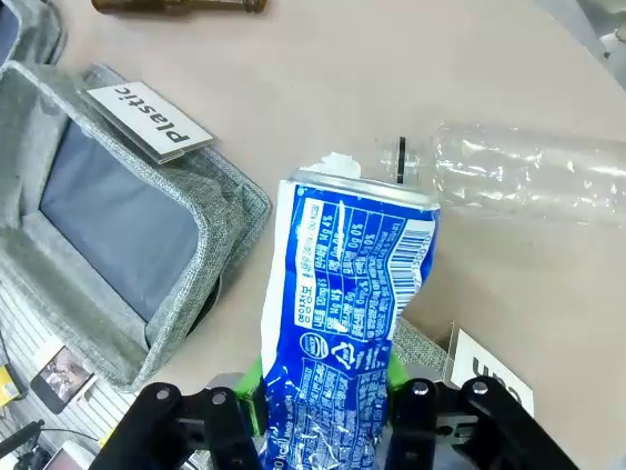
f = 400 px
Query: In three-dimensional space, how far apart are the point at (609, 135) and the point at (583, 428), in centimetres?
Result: 31.2 cm
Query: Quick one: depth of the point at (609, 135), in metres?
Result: 0.290 m
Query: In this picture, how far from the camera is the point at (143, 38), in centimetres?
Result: 36.5 cm
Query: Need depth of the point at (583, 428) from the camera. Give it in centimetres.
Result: 33.4 cm
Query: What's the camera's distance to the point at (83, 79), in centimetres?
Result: 38.6 cm
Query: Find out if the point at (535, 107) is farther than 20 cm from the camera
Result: yep
